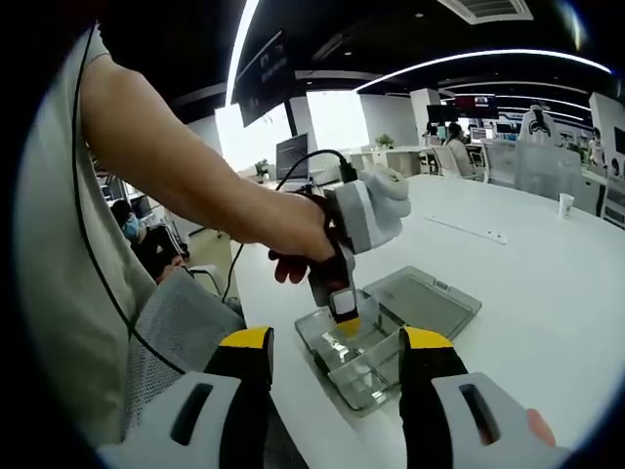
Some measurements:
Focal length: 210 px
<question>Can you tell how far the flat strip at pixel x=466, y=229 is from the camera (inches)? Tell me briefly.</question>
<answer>In this image, the depth of the flat strip at pixel x=466, y=229 is roughly 19.2 in.</answer>
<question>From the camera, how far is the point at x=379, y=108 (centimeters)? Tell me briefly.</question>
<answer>The z-distance from the camera to the point at x=379, y=108 is 490.6 cm.</answer>
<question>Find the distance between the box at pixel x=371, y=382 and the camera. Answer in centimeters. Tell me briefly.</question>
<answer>The box at pixel x=371, y=382 sits 20.8 cm from the camera.</answer>
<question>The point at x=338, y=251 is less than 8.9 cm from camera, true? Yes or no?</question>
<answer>No</answer>
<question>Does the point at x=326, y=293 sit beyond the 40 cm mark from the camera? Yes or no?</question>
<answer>No</answer>
